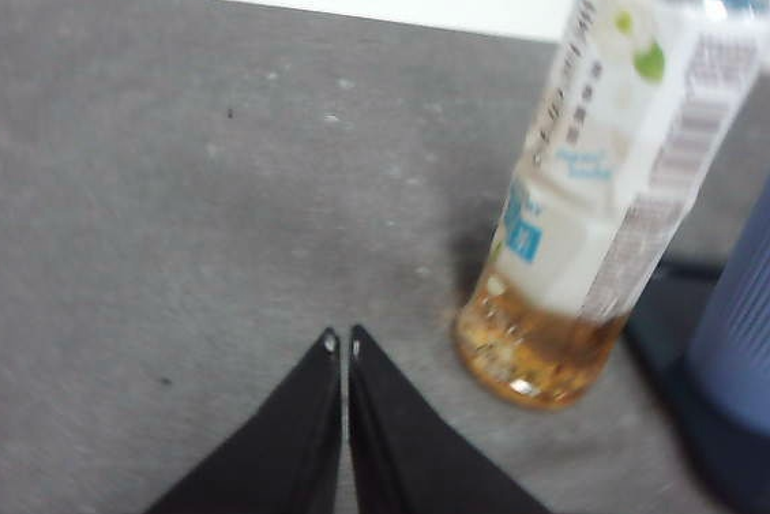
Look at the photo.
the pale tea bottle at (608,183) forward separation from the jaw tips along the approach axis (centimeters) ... 9.4
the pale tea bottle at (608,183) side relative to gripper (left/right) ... right
